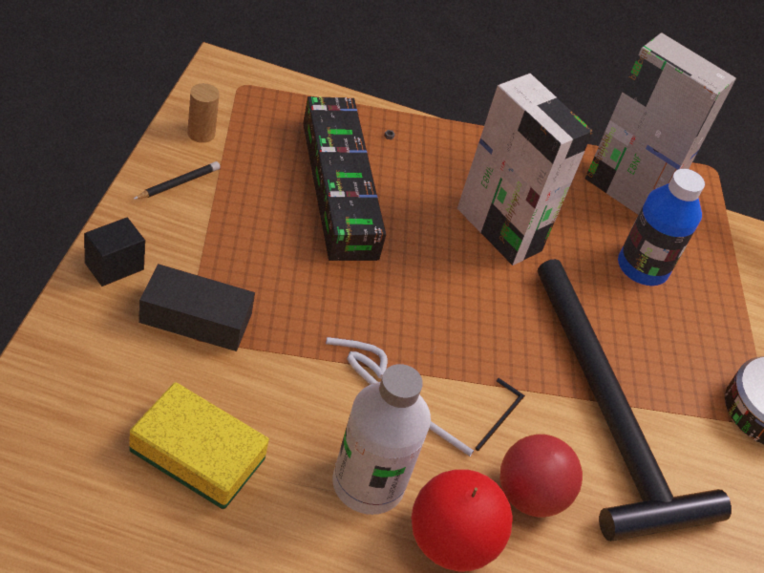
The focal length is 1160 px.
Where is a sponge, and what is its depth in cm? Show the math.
Position in the image: (198, 445)
Edge pixels: (146, 411), (250, 477)
Apparent span = sqrt((250 - 146)**2 + (477 - 411)**2) = 123 px
Physical span ~ 9.8 cm
Distance from the camera = focal length * physical span / apparent span = 1160 * 9.8 / 123 = 92.4 cm
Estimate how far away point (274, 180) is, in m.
1.153
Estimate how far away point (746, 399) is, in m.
1.034
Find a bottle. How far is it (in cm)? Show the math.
Position in the image: (382, 441)
Edge pixels: (346, 425), (419, 452)
Apparent span = sqrt((419 - 346)**2 + (452 - 425)**2) = 78 px
Physical span ~ 5.8 cm
Distance from the camera = focal length * physical span / apparent span = 1160 * 5.8 / 78 = 86.3 cm
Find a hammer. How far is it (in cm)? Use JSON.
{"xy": [626, 433], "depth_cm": 99.7}
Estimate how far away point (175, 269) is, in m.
1.014
